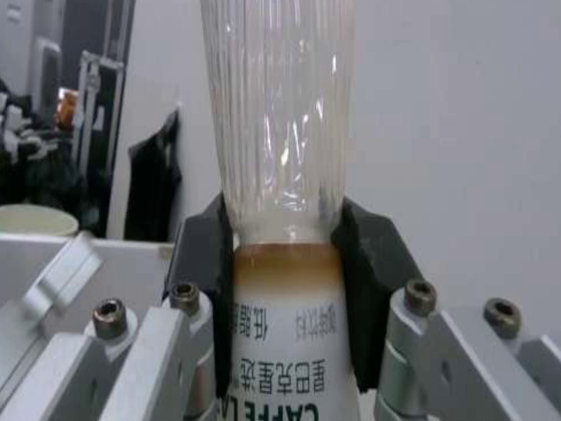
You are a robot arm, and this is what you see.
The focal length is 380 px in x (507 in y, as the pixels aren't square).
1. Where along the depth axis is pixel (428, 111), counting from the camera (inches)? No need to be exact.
21 in.
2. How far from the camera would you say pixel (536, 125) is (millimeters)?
444 mm.
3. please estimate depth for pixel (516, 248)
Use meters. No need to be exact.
0.45 m.
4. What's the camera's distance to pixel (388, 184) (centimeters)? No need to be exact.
58 cm.
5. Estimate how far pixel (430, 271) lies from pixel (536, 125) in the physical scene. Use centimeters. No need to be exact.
18 cm.
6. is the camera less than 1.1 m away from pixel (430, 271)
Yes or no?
Yes.
